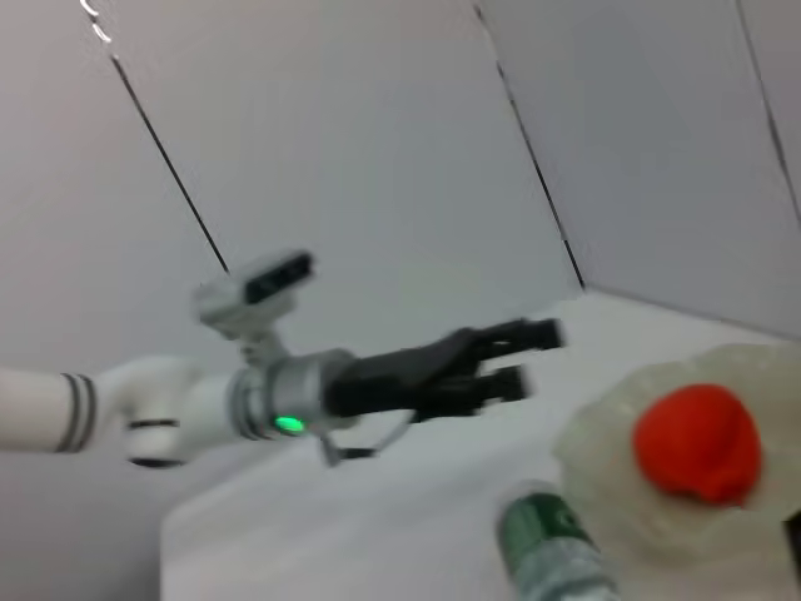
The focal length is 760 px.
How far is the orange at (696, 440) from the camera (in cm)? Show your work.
Real size ≈ 8.0 cm
Edge pixels: (696, 385), (696, 500)
Apparent size = 500 - 385 = 115 px
Depth = focal length × real size / apparent size = 760 × 8.0 / 115 = 52.9 cm
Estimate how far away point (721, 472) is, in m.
0.503
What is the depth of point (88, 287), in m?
0.797
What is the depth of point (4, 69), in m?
0.738
